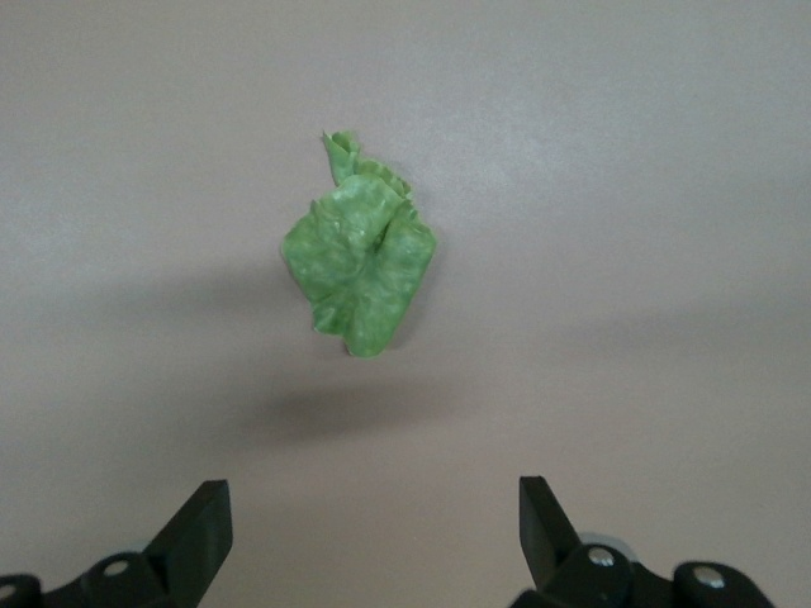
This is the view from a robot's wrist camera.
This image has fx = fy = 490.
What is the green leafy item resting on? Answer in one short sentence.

It is resting on a plain, pale grey surface.

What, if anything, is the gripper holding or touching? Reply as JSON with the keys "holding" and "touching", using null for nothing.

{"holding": null, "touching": null}

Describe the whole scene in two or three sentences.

A crinkled green leaf that looks like lettuce lies on a plain, pale grey surface with soft shadows across it. Two black gripper fingers with round metal fasteners reach in from the bottom left and bottom right. Nothing else is on the surface.

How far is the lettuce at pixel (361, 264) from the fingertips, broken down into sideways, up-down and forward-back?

Left by 1.6 cm, up by 6.9 cm and forward by 14.9 cm

